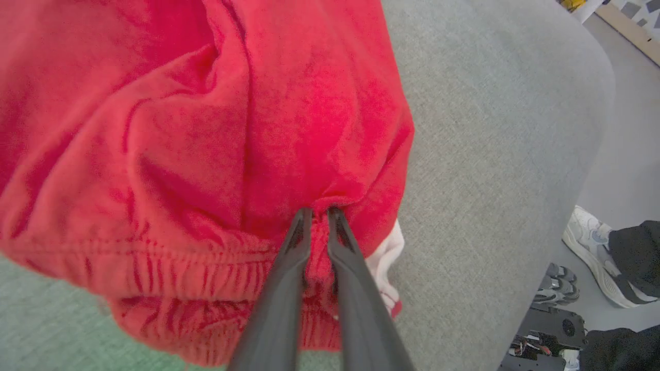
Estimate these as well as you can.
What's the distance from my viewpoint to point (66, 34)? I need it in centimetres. Its depth is about 10.3 cm.
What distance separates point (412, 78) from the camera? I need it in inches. About 6.3 in.
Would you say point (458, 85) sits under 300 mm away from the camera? yes
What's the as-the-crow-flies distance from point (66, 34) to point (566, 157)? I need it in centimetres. They're about 32.5 cm apart.
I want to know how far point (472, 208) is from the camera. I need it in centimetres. Roughly 14.2 cm.
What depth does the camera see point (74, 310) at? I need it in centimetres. I'd say 8.0 cm.
